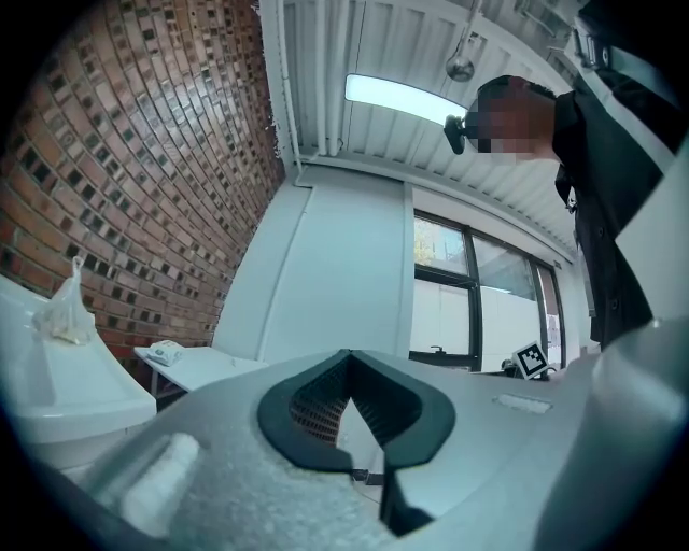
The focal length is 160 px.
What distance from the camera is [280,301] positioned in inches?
42.88

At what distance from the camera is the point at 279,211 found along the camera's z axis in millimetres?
1388

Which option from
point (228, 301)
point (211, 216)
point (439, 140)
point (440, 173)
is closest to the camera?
point (211, 216)

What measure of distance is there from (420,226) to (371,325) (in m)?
1.43

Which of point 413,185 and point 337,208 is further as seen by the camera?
point 413,185

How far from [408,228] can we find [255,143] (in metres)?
1.43

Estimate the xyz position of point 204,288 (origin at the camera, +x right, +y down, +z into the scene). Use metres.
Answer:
(-0.884, 0.128, 0.815)

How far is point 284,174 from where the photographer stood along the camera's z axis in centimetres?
152.8

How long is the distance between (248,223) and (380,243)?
109.5 centimetres

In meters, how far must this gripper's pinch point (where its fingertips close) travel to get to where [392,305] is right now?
1.11

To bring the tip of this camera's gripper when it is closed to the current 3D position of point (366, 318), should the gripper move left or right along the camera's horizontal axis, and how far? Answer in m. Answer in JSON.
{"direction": "right", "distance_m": 0.132}

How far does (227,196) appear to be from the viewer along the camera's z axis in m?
0.86

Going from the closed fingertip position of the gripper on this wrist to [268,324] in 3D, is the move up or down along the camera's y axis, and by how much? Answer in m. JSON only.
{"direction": "down", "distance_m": 0.325}

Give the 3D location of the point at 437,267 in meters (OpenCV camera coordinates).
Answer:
(1.025, -0.011, 1.688)

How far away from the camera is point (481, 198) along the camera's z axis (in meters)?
1.59

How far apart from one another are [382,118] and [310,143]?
855 mm

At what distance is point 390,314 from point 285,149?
1.81 metres

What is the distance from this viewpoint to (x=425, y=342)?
4.473ft

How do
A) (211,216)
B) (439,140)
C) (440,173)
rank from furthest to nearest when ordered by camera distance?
(440,173) > (439,140) > (211,216)

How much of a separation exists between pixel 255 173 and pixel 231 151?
0.32 meters

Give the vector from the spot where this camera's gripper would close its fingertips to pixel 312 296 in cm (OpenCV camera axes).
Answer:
(-24.7, 14.6, 101.6)

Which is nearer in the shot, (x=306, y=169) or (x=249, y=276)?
(x=249, y=276)

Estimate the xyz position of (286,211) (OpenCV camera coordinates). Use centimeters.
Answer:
(-54.6, -52.4, 139.7)

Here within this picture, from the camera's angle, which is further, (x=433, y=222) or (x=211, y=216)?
(x=433, y=222)

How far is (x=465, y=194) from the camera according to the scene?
5.139 ft

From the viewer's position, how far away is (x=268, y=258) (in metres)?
1.20

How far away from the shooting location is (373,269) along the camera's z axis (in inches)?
48.99
